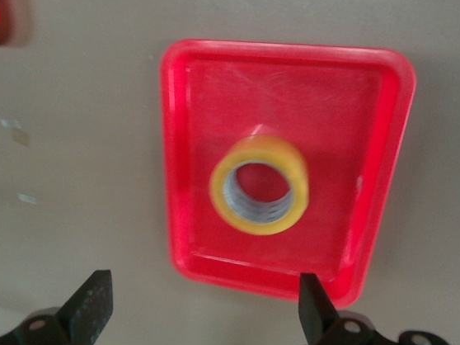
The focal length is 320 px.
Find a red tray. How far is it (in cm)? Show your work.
Location: (336, 101)
Edge pixels: (166, 166), (390, 179)
Apparent size = √((390 - 166)² + (179 - 166)²) = 224 px
Real size ≈ 26.4 cm
Distance from the camera = focal length × real size / apparent size = 320 × 26.4 / 224 = 37.7 cm
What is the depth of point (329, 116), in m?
0.364
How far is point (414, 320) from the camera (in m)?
0.444
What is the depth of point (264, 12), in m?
0.338
